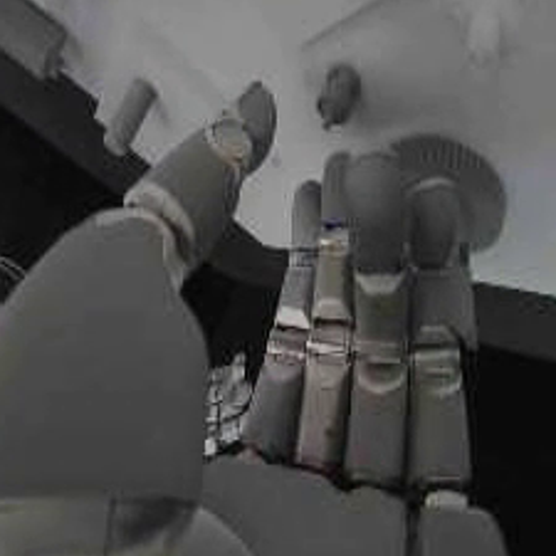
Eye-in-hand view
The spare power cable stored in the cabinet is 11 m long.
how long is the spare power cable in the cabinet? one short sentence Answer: The spare power cable is 11 m long.
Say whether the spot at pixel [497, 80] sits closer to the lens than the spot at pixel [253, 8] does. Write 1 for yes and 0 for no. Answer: 1
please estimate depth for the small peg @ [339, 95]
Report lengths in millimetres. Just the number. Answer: 119
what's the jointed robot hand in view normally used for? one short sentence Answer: It is used to grasp and move objects.
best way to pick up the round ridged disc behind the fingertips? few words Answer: Pinch gently by opposite edges
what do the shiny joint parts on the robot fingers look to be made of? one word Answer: Metal
